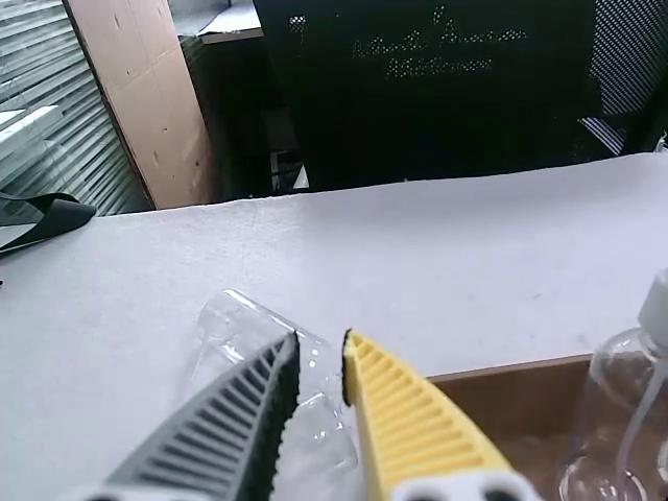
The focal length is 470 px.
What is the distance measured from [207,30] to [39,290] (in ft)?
3.741

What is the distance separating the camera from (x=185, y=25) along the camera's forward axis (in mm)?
1319

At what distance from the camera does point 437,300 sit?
12.72 inches

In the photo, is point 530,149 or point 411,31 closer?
point 411,31

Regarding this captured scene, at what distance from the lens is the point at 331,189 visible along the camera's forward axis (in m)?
0.607

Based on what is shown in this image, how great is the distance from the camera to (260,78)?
1403 millimetres

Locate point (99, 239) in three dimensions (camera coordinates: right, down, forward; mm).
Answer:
(-219, -10, 440)

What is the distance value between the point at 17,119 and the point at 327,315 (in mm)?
670

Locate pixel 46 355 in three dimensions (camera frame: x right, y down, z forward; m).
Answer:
(-0.197, 0.071, 0.322)

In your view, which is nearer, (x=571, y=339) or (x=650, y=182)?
(x=571, y=339)

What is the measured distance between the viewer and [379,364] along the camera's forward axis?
0.119 metres

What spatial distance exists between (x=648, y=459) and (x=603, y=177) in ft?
0.950

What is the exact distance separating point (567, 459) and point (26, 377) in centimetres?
32.2

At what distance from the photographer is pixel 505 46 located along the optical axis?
45.6cm

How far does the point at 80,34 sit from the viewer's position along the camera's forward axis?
2.575ft

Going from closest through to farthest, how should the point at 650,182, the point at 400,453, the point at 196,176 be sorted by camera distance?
the point at 400,453 < the point at 650,182 < the point at 196,176

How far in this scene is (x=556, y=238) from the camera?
0.366 meters

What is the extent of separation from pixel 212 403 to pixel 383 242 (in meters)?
0.294

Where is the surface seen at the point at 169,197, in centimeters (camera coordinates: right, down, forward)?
(-35.5, -11.4, 101.2)

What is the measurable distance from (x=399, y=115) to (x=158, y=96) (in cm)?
71.3

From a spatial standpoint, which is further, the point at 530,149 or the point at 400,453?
the point at 530,149

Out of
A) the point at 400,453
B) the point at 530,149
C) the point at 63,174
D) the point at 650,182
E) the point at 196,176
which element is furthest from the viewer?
the point at 196,176

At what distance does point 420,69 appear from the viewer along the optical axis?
476mm
